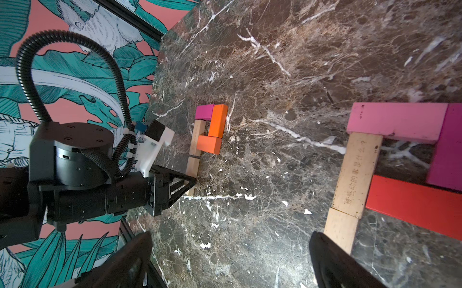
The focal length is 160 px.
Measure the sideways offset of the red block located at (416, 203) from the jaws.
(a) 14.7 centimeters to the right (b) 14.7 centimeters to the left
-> a
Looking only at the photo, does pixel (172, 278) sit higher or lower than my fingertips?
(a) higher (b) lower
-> b
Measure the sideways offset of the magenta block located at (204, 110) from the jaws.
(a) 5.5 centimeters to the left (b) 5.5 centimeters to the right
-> a
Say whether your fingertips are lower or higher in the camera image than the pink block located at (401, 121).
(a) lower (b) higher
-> a
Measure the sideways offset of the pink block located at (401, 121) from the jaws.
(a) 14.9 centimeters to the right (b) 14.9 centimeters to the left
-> a
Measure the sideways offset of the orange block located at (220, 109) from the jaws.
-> 1.8 centimeters to the left
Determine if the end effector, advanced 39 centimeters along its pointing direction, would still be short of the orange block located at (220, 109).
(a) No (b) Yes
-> a
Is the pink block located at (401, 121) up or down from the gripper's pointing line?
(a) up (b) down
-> a
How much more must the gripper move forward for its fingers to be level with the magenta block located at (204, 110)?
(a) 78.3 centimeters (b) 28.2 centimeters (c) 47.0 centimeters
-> b
